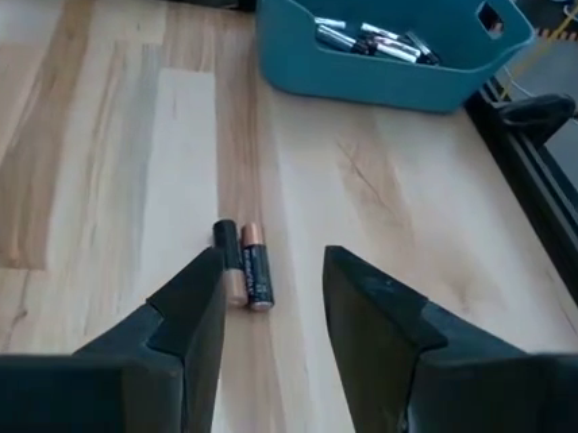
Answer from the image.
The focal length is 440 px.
[INFO] forward reach from the jaw tips to the small dark battery at pixel <254, 251>: 12 cm
